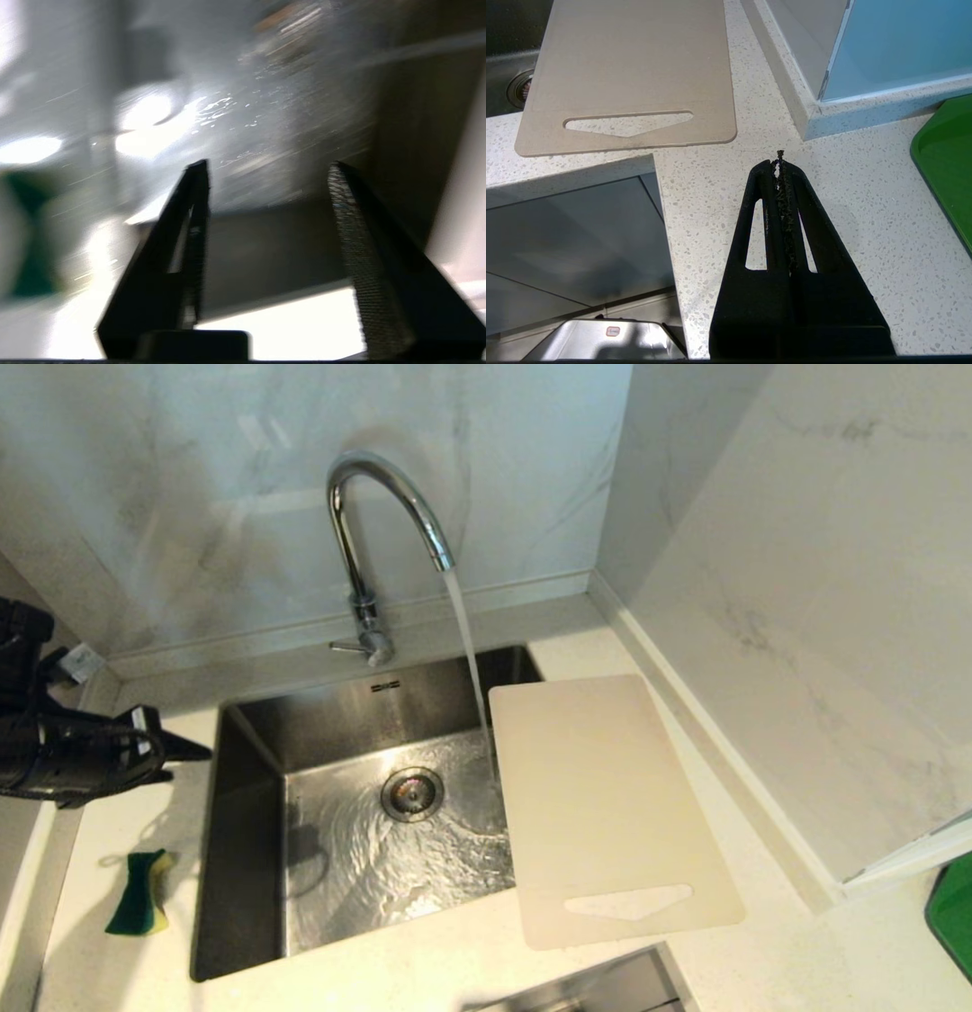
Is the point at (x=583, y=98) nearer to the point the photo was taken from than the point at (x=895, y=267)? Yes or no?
no

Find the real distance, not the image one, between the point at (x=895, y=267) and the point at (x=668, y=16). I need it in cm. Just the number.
42.2

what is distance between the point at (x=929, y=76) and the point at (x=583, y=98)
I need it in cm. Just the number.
38.6

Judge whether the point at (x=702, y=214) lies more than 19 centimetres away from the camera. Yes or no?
yes

